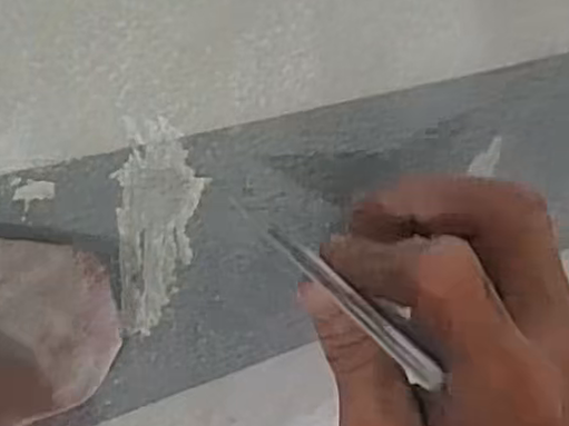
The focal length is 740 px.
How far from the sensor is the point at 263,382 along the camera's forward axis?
0.29m

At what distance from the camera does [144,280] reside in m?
0.23

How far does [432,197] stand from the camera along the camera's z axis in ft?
0.77

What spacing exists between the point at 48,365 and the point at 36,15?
0.326 feet

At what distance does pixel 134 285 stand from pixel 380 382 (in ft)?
0.26

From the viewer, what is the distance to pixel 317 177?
0.26 meters

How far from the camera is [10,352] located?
0.651 feet

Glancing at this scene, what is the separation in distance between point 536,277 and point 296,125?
0.258ft

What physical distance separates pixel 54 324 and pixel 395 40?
138mm

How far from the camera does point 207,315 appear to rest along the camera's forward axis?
0.26m

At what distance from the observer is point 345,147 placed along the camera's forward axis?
261 millimetres

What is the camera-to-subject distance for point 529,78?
12.16 inches

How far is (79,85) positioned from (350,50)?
0.09m

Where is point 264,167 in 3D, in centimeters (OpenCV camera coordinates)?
(-0.8, -1.4, 24.2)

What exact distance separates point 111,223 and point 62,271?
2.3 cm

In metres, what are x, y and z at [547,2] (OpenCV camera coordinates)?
(0.083, -0.070, 0.294)

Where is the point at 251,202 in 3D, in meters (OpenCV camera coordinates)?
(-0.012, -0.003, 0.244)

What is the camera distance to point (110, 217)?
0.691 ft
